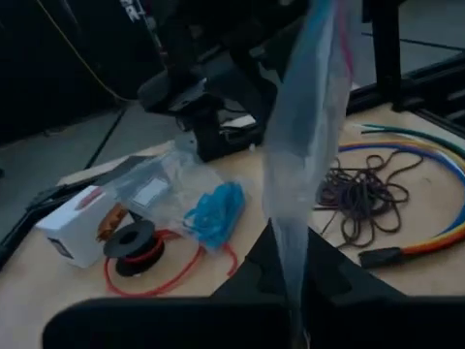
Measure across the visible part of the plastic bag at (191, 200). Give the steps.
Actual size ≈ 15.5 cm
Edge pixels: (135, 166), (233, 225)
Size in pixels = √((233 − 135)² + (225 − 166)²) = 114 px
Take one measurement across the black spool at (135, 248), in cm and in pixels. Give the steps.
Actual size ≈ 5.0 cm
Edge pixels: (116, 258), (155, 238)
Size in pixels = √((155 − 116)² + (258 − 238)²) = 44 px
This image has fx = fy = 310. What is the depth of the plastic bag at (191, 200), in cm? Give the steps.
Distance = focal length × actual size ÷ size in pixels = 310 × 15.5 ÷ 114 = 42.1 cm
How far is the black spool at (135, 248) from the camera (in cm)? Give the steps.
Distance = focal length × actual size ÷ size in pixels = 310 × 5.0 ÷ 44 = 35.2 cm
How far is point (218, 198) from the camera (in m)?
0.412
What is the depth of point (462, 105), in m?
0.632
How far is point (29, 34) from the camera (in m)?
3.487
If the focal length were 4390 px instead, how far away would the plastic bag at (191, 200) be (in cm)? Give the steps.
Distance = focal length × actual size ÷ size in pixels = 4390 × 15.5 ÷ 114 = 596.9 cm
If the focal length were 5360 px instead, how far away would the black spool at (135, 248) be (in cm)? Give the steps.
Distance = focal length × actual size ÷ size in pixels = 5360 × 5.0 ÷ 44 = 609.1 cm
